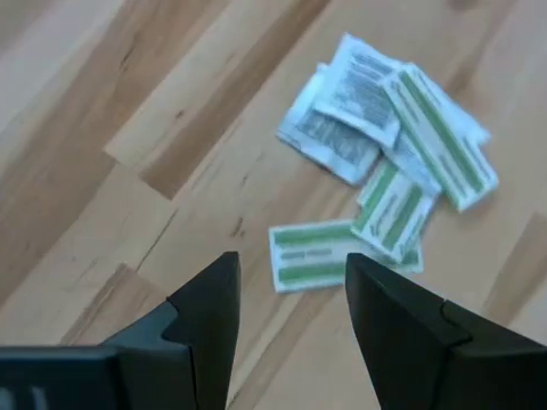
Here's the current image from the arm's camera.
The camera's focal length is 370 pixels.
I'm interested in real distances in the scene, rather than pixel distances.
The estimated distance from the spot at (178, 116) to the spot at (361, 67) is 11.0 centimeters.
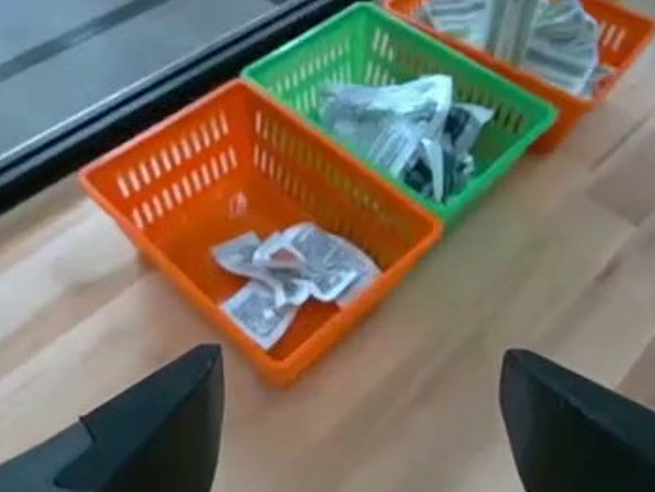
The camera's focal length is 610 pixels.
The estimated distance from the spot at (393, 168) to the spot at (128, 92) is 18.9 centimeters.
